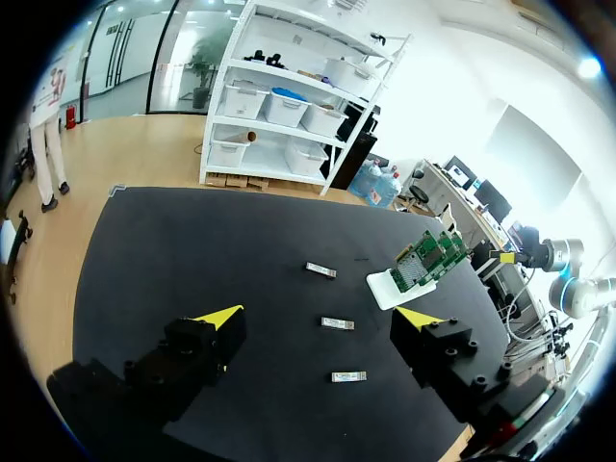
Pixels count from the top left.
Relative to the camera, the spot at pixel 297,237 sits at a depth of 39.5 cm.
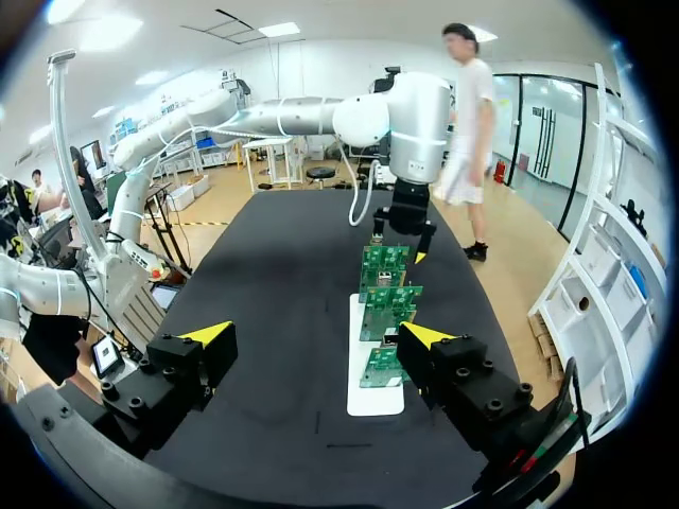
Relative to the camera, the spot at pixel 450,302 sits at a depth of 38.4 cm.
